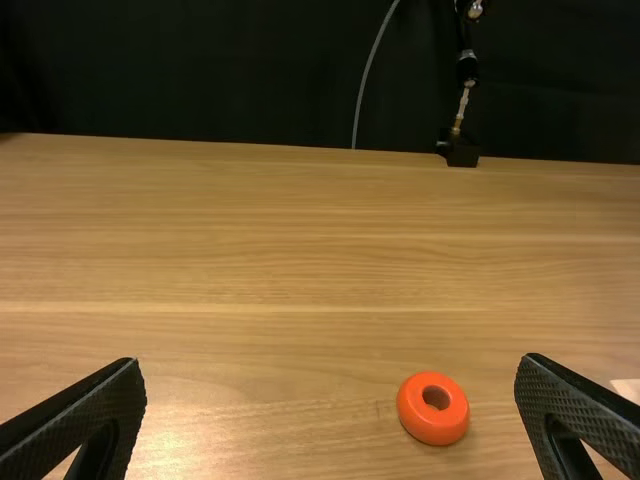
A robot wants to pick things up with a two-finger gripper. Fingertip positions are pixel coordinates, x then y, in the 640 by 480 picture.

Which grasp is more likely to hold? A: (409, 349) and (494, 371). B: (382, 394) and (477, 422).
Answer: B

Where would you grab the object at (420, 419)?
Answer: [[381, 388], [482, 444]]

